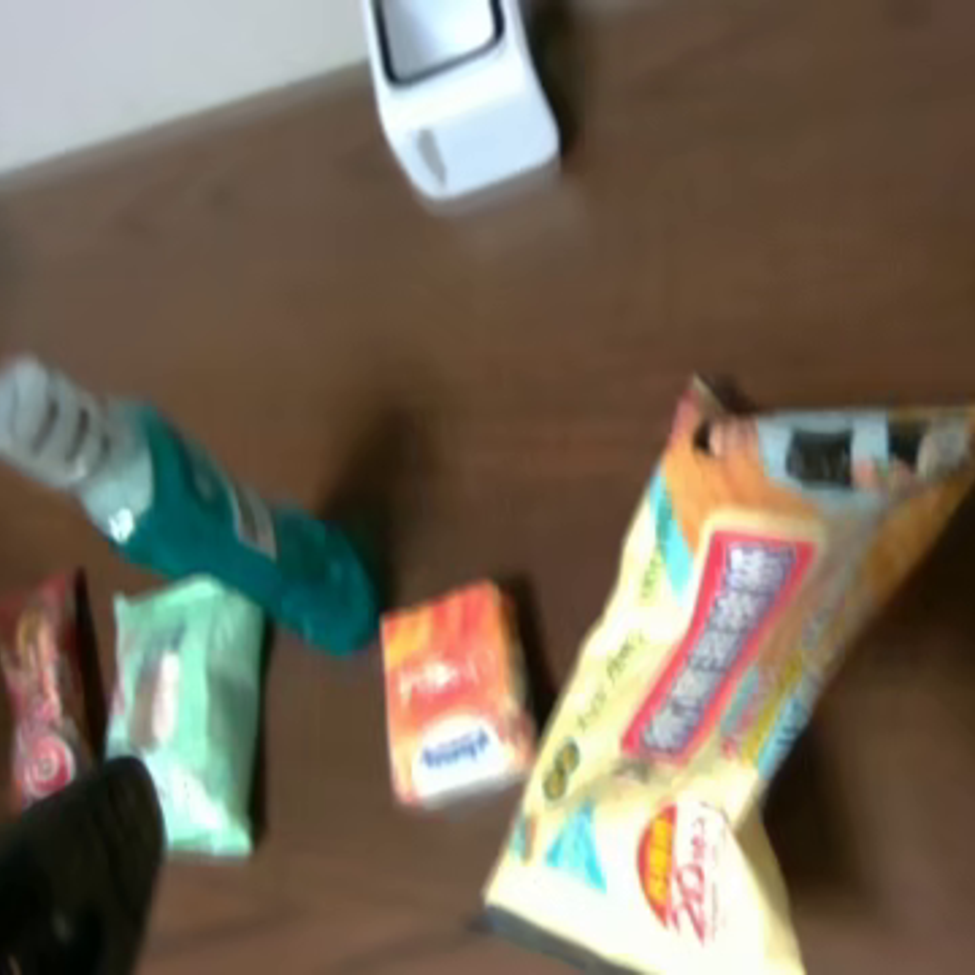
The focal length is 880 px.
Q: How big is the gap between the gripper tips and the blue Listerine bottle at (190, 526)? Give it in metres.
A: 0.240 metres from the fingertips.
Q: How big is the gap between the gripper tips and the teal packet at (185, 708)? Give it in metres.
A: 0.325 metres from the fingertips.
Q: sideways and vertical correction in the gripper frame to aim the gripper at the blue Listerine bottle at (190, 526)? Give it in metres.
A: You'd move 0.131 metres to the left and 0.065 metres down.
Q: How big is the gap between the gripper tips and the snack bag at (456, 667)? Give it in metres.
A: 0.243 metres from the fingertips.
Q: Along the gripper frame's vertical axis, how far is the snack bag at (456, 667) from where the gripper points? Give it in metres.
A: The gripper's vertical error to the snack bag at (456, 667), expressed in its own frame, is 0.129 metres down.
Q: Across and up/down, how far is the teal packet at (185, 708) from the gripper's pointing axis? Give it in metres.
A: To center the teal packet at (185, 708) on the tool axis, the gripper moves 0.166 metres to the left and 0.168 metres down.
